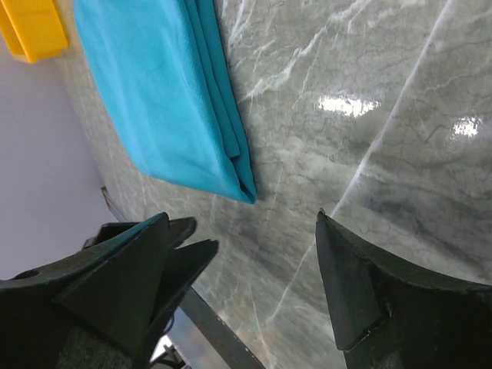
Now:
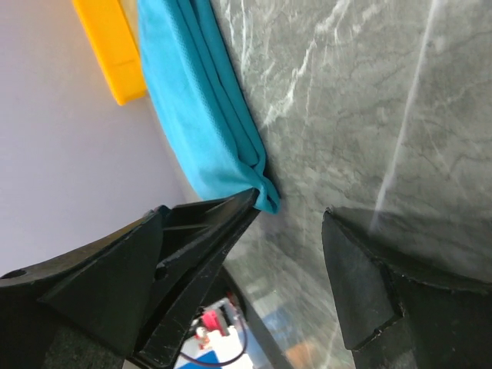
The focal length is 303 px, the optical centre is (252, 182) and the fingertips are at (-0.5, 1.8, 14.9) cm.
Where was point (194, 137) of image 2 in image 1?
[161, 116]
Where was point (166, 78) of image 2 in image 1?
[130, 49]
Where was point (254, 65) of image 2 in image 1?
[248, 40]
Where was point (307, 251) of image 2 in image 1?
[274, 213]
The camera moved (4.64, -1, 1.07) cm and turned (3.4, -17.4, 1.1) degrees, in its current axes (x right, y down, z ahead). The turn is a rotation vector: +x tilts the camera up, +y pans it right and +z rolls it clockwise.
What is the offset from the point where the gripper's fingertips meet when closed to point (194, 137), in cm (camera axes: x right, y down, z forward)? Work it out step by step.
In image 1: (161, 116)
Lens distortion: small
Without the rotation = (161, 116) rotated by (-3.4, 17.4, -1.1) degrees = (255, 138)
Shift in x = 255 − 194 = 61 px
Pixels from centre = 255 − 252 = 3 px
Depth = (focal length × move right − pixels from centre × move ahead) / shift = (303 × 4.64 − 3 × 1.07) / 61 = (1405.92 − 3.21) / 61 = 1402.71 / 61 = 23.0 cm
Right of the camera = (x − centre x) × depth / focal length = (194 − 252) × 23.0 / 303 = -4.4 cm
Down from the camera = (y − centre y) × depth / focal length = (137 − 182) × 23.0 / 303 = -3.4 cm
From the fingertips = (right, down, depth) − fingertips = (-4.4, -3.4, 23.0) − (-0.5, 1.8, 14.9) = (-3.9, -5.2, 8.1) cm
Between the fingers? no
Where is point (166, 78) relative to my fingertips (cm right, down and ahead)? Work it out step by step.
In image 1: (130, 49)
Lens distortion: small
Without the rotation = (130, 49) rotated by (-3.4, 17.4, -1.1) degrees = (227, 80)
Shift in x = 227 − 166 = 61 px
Pixels from centre = 227 − 252 = -25 px
Depth = (focal length × move right − pixels from centre × move ahead) / shift = (303 × 4.64 − (-25) × 1.07) / 61 = (1405.92 − (-26.75)) / 61 = 1432.67 / 61 = 23.5 cm
Right of the camera = (x − centre x) × depth / focal length = (166 − 252) × 23.5 / 303 = -6.7 cm
Down from the camera = (y − centre y) × depth / focal length = (78 − 182) × 23.5 / 303 = -8.1 cm
From the fingertips = (right, down, depth) − fingertips = (-6.7, -8.1, 23.5) − (-0.5, 1.8, 14.9) = (-6.2, -9.9, 8.6) cm
Between the fingers? no
